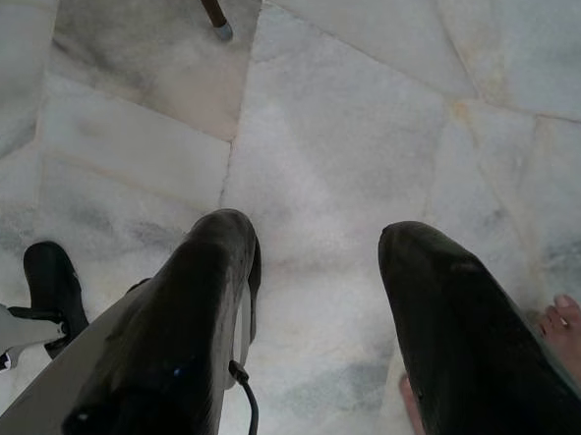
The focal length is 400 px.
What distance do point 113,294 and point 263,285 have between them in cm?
24.5

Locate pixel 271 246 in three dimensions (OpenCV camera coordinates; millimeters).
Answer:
(-31, 47, 636)

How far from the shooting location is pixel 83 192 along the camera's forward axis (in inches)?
24.26

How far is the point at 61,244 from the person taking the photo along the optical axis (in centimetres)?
62.3

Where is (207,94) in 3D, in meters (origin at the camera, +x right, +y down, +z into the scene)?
(-0.132, -0.196, 0.613)

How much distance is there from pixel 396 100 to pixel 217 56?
295 millimetres

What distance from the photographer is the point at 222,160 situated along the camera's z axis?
2.041 feet

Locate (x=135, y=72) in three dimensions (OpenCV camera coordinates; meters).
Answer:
(-0.247, -0.231, 0.606)

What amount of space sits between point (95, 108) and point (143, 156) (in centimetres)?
10.6

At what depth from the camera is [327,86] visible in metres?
0.621

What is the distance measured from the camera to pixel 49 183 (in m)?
0.613

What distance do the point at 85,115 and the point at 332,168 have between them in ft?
1.325

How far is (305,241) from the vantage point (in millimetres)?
638

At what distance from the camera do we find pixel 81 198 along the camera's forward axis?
24.28 inches

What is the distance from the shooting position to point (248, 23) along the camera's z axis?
607 mm

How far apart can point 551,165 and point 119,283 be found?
0.736 meters

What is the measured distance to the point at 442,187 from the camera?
64.1 cm

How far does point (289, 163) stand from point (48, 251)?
1.337 ft
